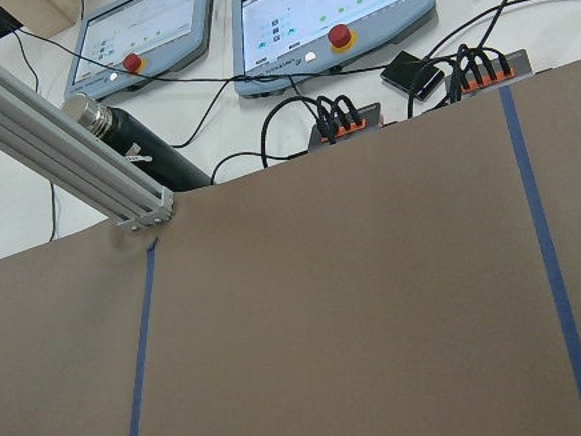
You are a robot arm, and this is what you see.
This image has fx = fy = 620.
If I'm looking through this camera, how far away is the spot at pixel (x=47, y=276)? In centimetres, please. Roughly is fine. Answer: About 76 cm.
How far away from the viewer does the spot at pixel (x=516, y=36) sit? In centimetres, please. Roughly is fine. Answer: About 70 cm.
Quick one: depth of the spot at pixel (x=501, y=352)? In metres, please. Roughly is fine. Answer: About 0.46 m.
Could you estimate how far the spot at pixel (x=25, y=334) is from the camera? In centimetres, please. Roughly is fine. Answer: About 73 cm.
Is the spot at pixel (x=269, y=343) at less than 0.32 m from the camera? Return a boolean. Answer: False
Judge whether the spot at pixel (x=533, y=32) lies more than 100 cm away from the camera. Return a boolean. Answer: False
